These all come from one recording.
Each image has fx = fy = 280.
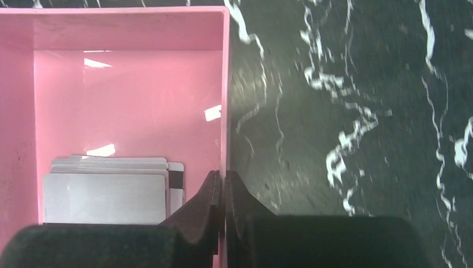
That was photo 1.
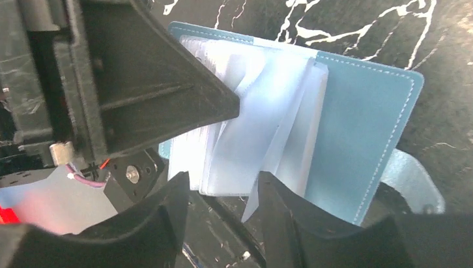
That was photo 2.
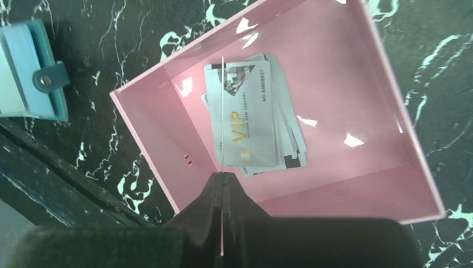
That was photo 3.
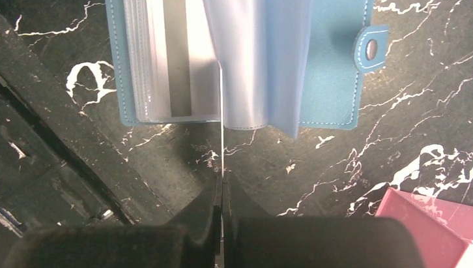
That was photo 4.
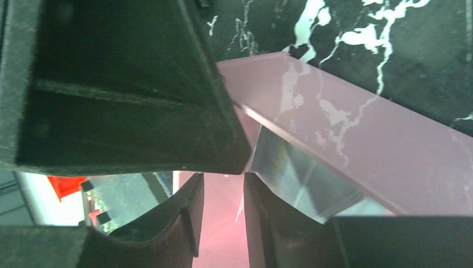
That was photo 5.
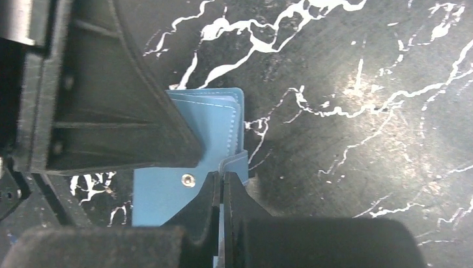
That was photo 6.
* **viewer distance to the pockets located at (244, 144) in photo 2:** 177 mm
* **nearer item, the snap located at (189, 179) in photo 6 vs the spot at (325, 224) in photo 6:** The spot at (325, 224) in photo 6
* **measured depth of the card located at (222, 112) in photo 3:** 242 mm
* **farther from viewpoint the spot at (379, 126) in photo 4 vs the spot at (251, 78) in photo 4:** The spot at (379, 126) in photo 4
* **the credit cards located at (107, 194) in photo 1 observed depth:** 184 mm
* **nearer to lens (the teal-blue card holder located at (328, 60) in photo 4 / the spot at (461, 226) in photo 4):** The teal-blue card holder located at (328, 60) in photo 4
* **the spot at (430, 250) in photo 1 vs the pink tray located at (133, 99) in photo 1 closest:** The pink tray located at (133, 99) in photo 1
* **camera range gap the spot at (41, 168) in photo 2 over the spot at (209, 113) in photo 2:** 78 mm
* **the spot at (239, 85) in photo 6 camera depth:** 191 mm
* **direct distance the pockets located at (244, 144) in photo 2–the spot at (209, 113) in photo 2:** 37 mm
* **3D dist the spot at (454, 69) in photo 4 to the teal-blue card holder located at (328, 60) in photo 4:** 126 mm
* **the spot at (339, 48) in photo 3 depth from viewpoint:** 211 mm
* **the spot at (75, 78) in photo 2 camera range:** 100 mm
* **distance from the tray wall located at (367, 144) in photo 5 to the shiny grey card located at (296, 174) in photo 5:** 92 mm
